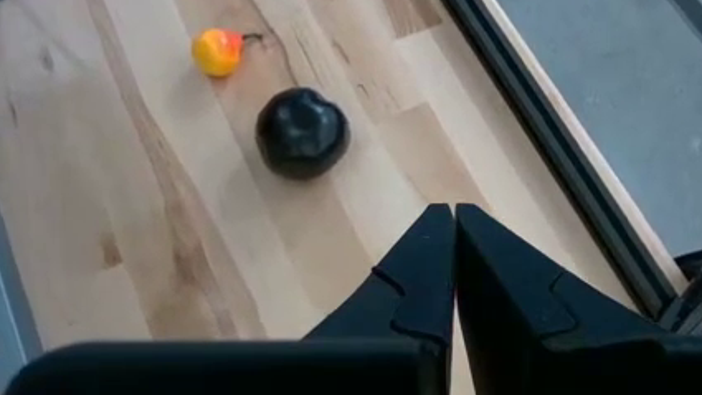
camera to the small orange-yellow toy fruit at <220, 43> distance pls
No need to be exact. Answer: 36 centimetres
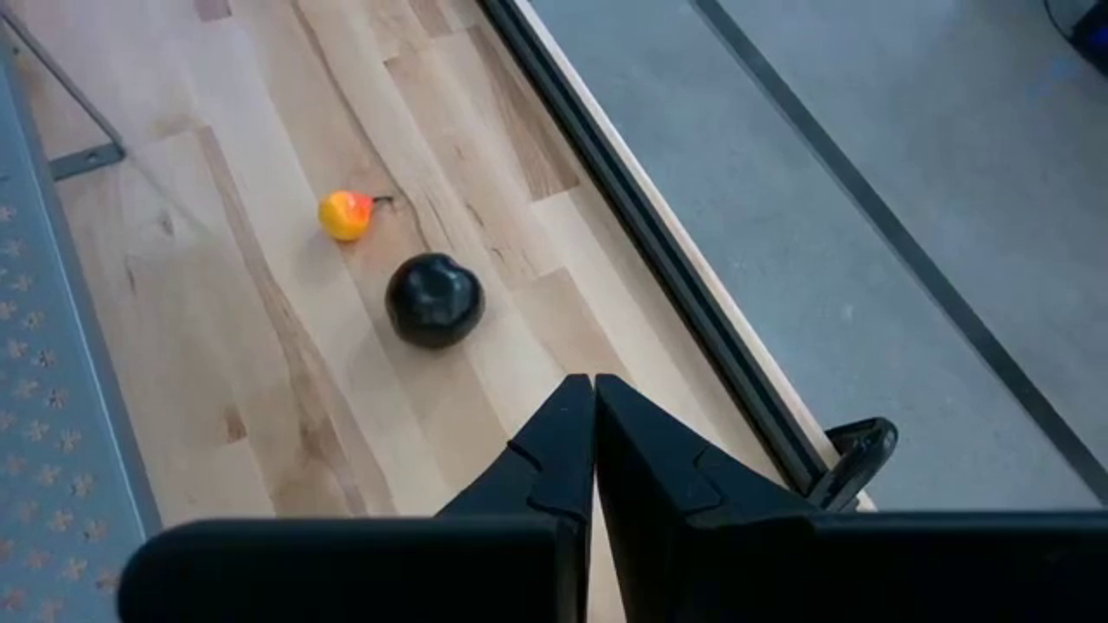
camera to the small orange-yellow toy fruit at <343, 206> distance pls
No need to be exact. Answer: 35 centimetres
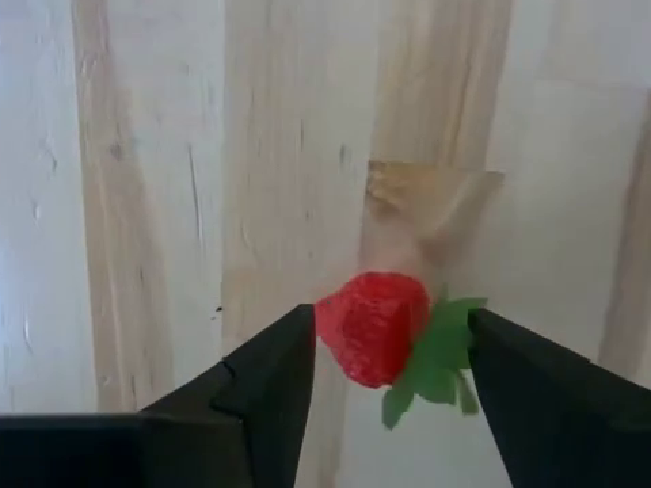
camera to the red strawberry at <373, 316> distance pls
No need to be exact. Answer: 12 centimetres
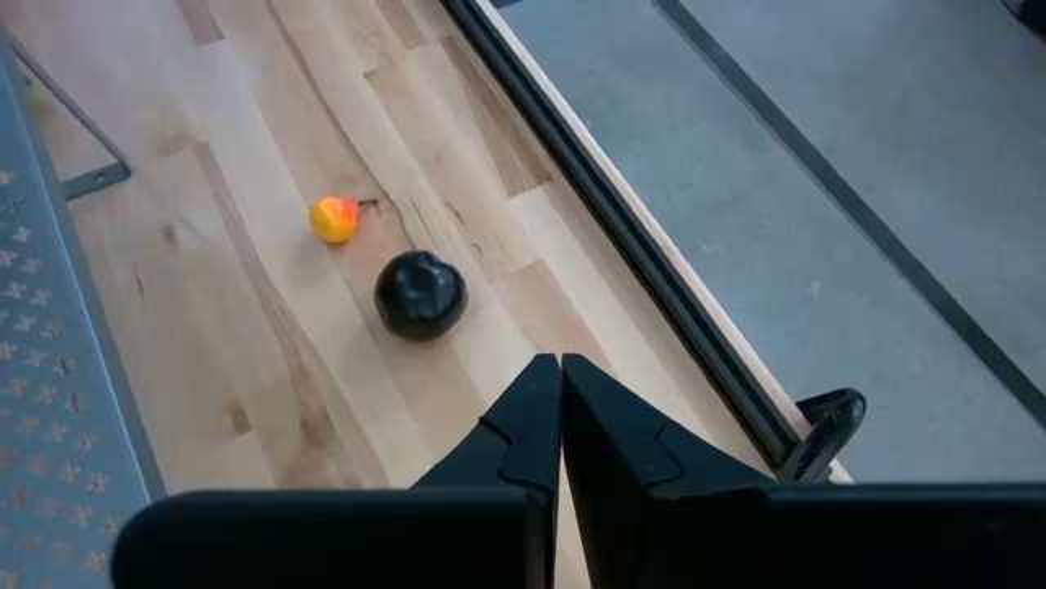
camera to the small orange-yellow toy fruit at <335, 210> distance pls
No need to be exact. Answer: 36 centimetres
